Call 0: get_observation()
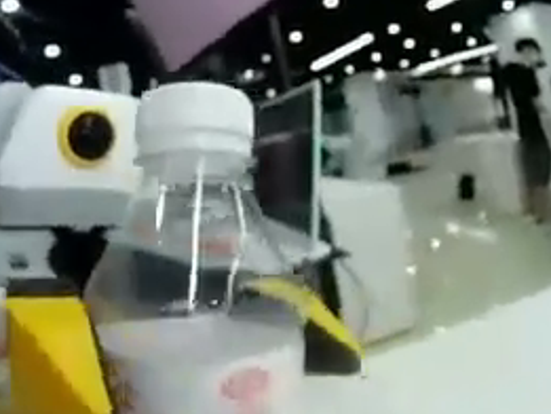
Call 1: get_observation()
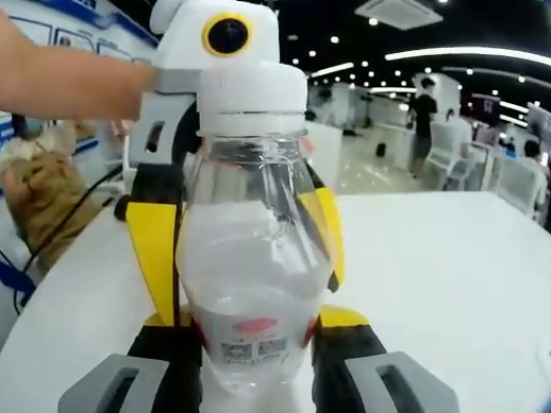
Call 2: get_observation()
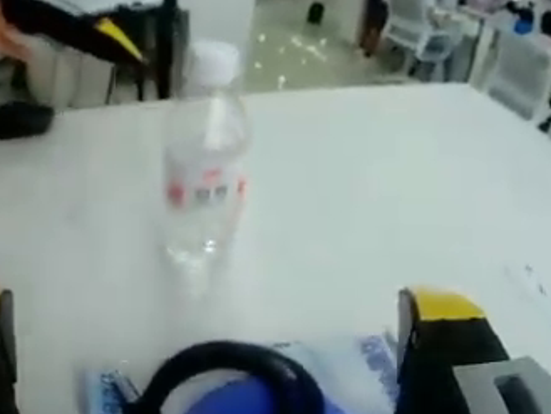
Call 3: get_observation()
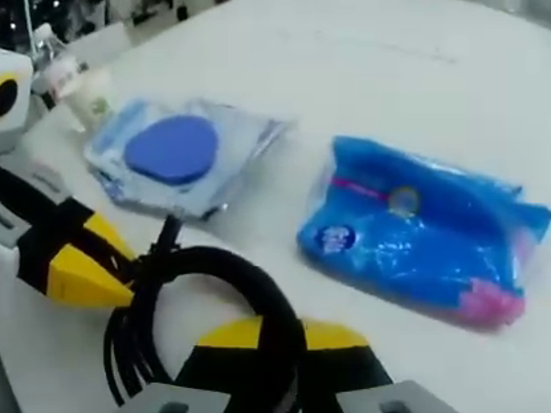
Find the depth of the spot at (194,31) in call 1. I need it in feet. about 0.3 feet
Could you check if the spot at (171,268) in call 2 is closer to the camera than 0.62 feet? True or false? false
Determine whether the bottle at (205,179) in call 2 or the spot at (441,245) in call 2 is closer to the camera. the bottle at (205,179) in call 2
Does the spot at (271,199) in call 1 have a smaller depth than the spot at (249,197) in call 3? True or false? true
